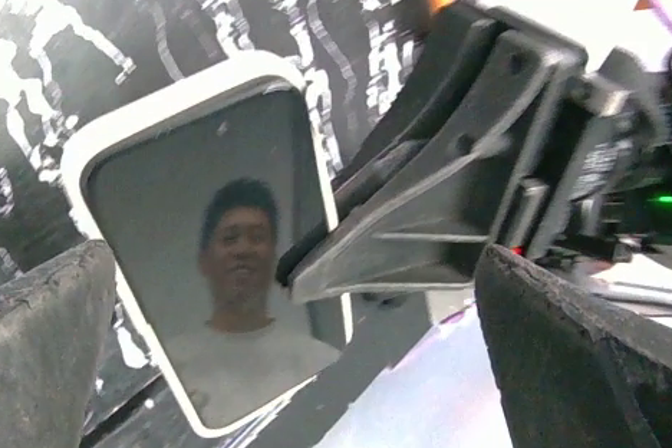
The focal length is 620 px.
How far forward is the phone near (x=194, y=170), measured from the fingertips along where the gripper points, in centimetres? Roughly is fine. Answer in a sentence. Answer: The gripper's remaining advance to be level with the phone near (x=194, y=170) is 3 centimetres.
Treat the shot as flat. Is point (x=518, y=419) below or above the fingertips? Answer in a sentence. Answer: In the shot, point (x=518, y=419) is below the fingertips.
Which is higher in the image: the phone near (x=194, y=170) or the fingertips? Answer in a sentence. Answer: In the image, the phone near (x=194, y=170) appears higher than the fingertips.
